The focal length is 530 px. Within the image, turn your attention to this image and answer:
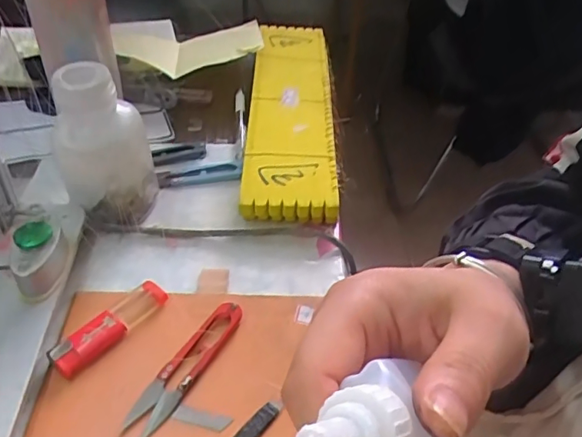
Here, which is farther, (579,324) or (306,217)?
(306,217)

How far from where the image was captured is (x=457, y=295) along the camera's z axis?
0.19 m

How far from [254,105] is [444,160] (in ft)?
2.96

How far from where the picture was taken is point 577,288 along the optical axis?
0.731ft

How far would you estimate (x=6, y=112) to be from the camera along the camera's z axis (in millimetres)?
515

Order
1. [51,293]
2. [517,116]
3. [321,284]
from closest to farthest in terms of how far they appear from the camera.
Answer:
[51,293] < [321,284] < [517,116]

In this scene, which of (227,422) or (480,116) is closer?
(227,422)

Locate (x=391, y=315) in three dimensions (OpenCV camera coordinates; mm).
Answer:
(35, 34, 188)

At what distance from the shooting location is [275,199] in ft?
1.39

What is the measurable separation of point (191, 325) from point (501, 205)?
0.697 feet

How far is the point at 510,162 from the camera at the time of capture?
144.1 cm

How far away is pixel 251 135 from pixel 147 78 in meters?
0.14

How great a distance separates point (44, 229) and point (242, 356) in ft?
0.50

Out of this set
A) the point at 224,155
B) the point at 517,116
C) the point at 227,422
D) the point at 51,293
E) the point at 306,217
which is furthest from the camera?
the point at 517,116

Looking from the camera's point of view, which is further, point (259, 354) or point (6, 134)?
point (6, 134)

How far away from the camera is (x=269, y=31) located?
0.66 m

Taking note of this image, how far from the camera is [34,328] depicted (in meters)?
0.33

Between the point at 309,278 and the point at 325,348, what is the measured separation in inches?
8.85

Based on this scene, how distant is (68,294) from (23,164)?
16.0 centimetres

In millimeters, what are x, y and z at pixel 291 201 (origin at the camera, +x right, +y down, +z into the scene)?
(1, -13, 426)

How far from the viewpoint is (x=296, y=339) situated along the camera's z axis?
0.36 m

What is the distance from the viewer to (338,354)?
0.17 m

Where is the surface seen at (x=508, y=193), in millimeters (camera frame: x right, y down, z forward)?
(132, -15, 324)
